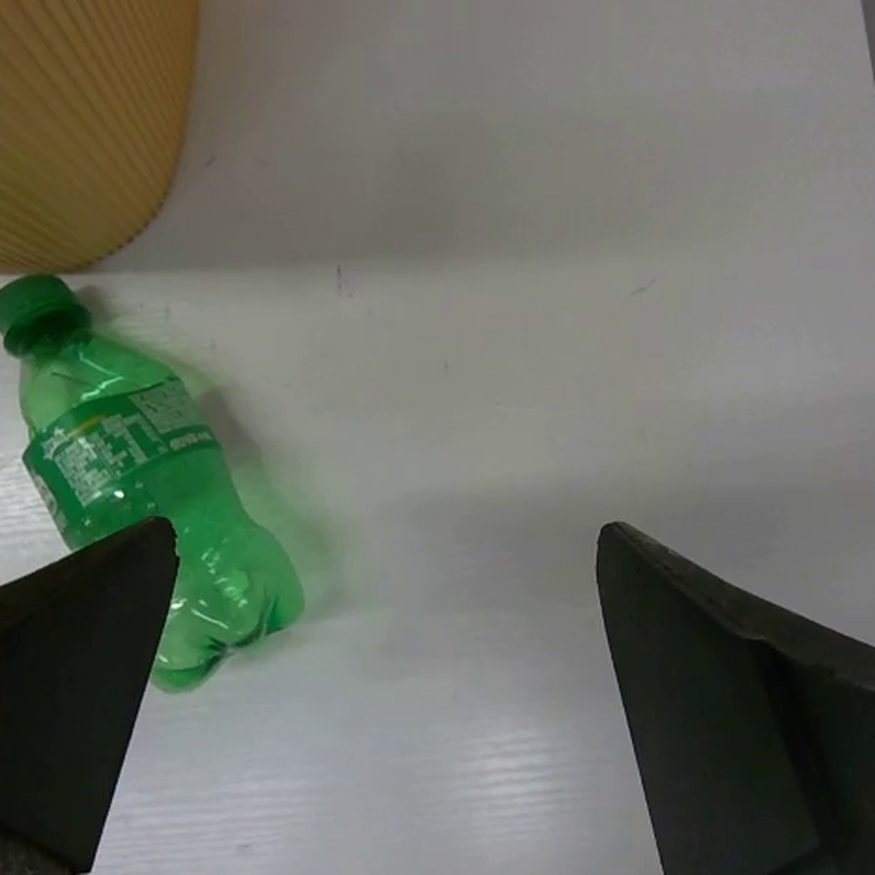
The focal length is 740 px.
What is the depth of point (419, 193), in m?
0.295
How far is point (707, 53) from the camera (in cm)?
30.2
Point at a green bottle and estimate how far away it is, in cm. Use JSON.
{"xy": [122, 449], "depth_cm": 23.4}
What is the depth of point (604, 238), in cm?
29.7
